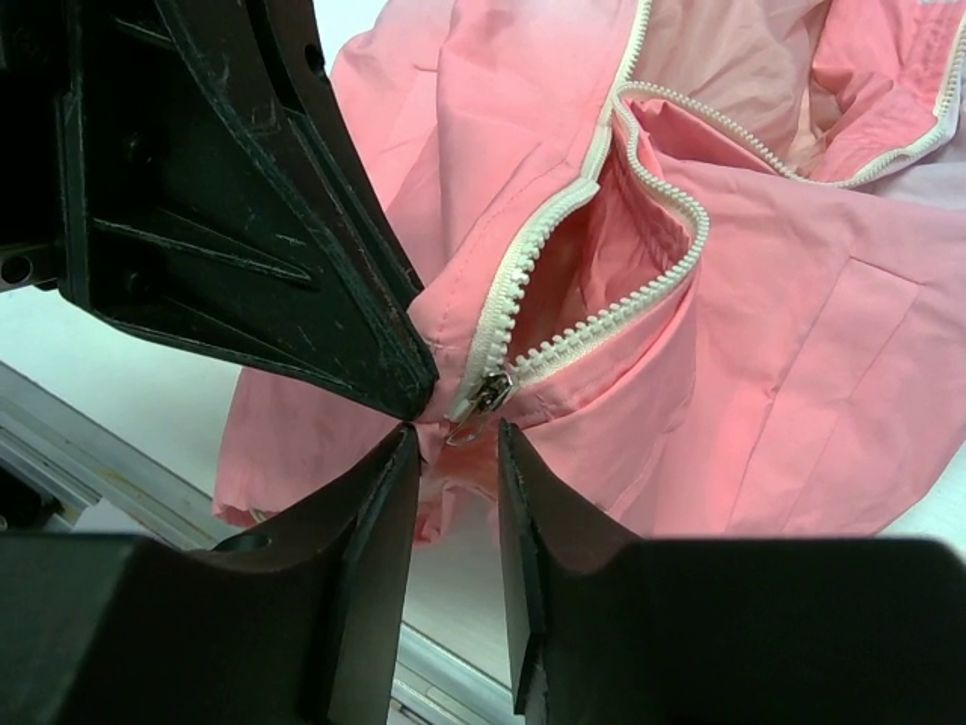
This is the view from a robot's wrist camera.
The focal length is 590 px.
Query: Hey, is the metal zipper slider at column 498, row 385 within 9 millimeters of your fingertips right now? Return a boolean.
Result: False
